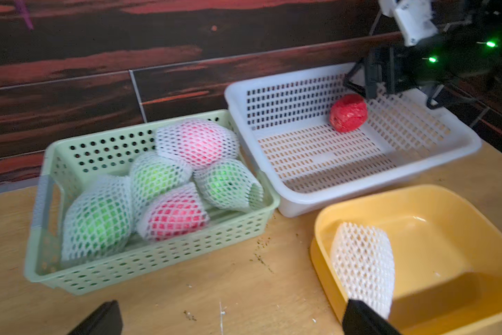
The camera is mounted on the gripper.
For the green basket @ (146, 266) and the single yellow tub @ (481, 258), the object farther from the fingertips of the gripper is the single yellow tub.
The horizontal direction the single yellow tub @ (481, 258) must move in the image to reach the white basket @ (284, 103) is left.
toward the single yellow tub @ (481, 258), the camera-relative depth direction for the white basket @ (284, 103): closer
